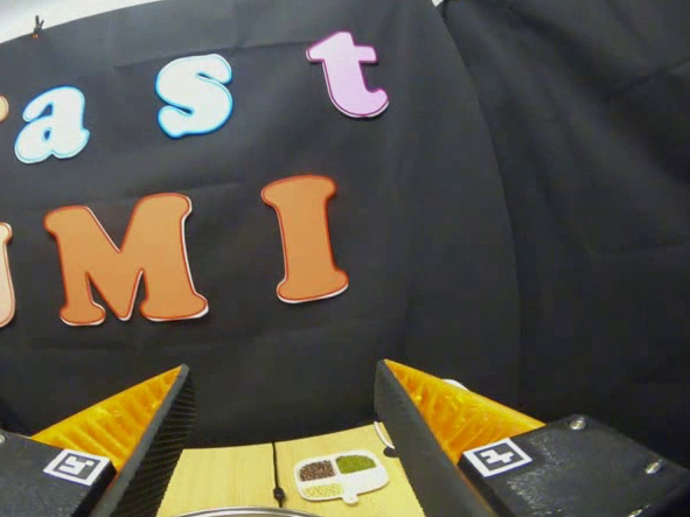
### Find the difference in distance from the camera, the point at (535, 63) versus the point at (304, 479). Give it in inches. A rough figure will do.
8 in.

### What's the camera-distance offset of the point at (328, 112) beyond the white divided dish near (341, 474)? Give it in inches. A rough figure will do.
10 in.

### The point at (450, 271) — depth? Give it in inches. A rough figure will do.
36 in.

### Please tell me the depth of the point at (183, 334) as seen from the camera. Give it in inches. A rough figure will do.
29 in.

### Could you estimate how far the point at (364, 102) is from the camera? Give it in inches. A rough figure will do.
33 in.

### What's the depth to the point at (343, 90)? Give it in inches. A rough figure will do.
33 in.

